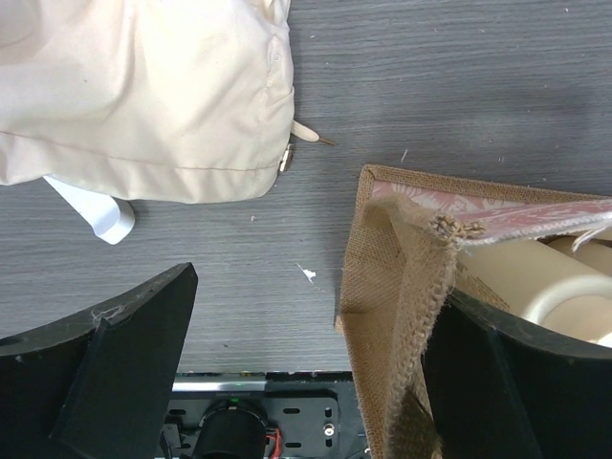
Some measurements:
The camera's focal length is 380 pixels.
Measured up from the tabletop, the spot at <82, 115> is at 9cm.
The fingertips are 17cm off the tabletop.
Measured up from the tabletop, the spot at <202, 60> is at 5cm.
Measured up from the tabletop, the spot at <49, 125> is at 11cm.
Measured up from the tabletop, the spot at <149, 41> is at 6cm.
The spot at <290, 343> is 0cm above the tabletop.
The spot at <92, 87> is 8cm above the tabletop.
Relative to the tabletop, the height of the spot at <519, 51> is 0cm.
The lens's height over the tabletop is 31cm.
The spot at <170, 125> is 5cm above the tabletop.
